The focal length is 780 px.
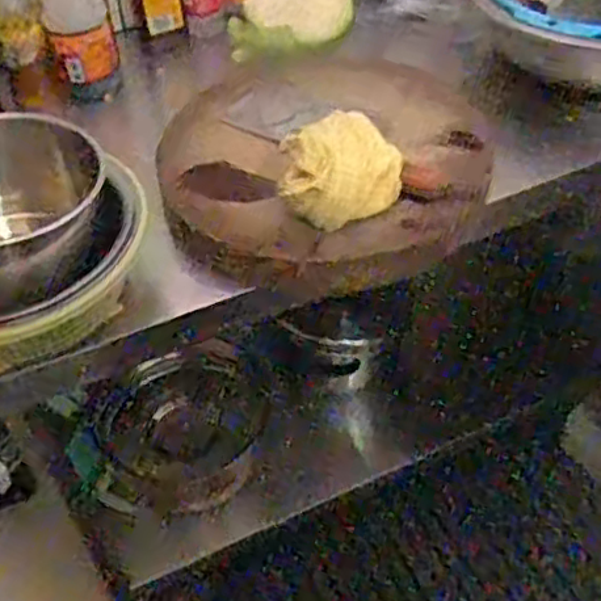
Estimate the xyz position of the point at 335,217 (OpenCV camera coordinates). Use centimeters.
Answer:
(3.5, -8.6, 79.9)

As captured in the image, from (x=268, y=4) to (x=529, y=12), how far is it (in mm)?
351

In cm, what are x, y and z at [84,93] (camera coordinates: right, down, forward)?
(-31.6, -30.3, 111.1)

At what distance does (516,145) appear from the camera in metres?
1.039

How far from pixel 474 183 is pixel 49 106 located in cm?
60.0

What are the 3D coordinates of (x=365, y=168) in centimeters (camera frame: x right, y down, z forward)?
(6.6, -13.6, 79.6)

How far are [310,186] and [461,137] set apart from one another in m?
0.252

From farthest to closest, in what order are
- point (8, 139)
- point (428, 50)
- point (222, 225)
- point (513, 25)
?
point (428, 50)
point (513, 25)
point (222, 225)
point (8, 139)

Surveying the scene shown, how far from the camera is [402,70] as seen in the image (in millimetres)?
1028

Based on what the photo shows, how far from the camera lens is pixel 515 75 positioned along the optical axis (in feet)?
3.524

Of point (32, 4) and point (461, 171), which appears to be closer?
point (461, 171)

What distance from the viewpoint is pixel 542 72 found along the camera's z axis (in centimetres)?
102.3

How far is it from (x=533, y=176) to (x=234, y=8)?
570 millimetres

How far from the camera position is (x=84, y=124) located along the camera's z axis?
1109mm

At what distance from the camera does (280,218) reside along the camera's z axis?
2.682 ft

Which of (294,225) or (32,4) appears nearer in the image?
(294,225)

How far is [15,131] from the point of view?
74.7cm

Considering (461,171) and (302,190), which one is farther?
(461,171)

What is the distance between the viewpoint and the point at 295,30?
106.4 centimetres

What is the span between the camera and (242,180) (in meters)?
0.866

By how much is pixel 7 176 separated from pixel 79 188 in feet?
0.240

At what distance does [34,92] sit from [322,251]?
1.703 ft

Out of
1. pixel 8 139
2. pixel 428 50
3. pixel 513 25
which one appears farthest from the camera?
pixel 428 50
